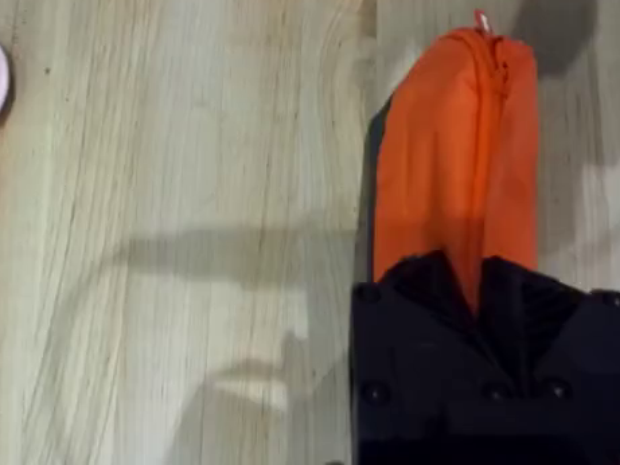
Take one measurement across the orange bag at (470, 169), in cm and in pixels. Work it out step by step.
Physical span ≈ 7.3 cm
Endpoints: (377, 166), (535, 172)
Span in pixels = √((535 - 377)² + (172 - 166)²) = 158 px
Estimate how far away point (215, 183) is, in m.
0.279
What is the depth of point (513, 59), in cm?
21.3
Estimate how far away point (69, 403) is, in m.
0.257
